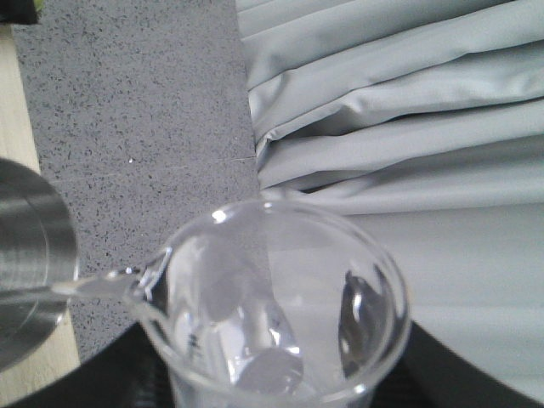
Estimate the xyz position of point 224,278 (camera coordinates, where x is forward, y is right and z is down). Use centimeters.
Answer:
(9.3, -1.1, 1.9)

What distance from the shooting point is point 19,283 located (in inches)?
4.26

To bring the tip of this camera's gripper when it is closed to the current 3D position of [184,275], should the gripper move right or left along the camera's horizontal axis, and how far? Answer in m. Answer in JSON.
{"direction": "left", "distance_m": 0.019}

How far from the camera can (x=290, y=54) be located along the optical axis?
1.668 feet

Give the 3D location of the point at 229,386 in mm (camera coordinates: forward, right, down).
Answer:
(64, -7, 29)

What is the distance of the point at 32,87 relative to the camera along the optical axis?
0.846ft

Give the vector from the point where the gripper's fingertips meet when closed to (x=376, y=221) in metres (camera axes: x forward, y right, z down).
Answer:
(0.418, 0.129, 0.002)

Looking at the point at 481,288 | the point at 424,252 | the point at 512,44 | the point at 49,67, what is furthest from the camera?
the point at 424,252

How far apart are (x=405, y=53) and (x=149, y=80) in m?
0.264

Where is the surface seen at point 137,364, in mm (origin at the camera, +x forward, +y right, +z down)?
(73, -24, 30)

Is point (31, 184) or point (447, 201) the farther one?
point (447, 201)

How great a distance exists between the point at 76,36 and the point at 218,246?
0.263 m

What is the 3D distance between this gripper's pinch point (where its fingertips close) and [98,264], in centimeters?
21.8

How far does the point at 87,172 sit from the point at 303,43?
0.309 meters

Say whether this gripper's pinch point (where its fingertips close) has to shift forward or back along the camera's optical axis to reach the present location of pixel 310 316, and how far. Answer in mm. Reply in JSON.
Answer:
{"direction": "back", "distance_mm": 20}

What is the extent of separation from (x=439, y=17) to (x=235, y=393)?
475mm

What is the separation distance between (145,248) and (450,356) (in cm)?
29.7

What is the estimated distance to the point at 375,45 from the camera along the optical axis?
467mm

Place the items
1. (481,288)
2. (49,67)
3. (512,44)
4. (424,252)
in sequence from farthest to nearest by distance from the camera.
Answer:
(424,252) > (481,288) > (512,44) > (49,67)

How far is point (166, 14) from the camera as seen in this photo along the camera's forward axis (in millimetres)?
389

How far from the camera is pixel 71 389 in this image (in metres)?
0.065

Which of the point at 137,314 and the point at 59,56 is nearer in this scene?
the point at 137,314

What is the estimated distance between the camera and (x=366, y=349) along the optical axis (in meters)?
0.095

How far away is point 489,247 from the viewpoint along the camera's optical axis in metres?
0.491

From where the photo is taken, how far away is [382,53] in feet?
1.492

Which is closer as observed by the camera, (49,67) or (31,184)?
(31,184)

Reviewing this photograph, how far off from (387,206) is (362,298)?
0.396 m
